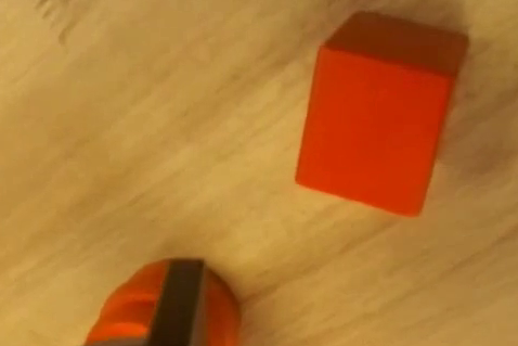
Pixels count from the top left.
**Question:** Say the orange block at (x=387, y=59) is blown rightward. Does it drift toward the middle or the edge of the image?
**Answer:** the edge

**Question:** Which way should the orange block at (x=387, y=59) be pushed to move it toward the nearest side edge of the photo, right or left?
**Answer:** right

